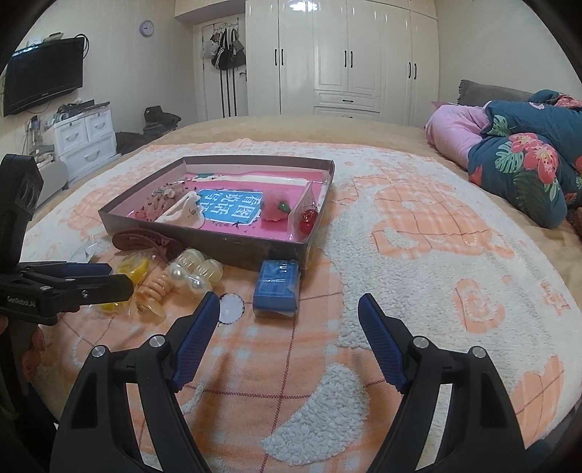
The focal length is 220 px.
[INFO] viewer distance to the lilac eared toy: can't see any lilac eared toy
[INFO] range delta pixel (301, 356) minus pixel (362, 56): -66.4 inches
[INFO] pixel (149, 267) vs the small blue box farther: pixel (149, 267)
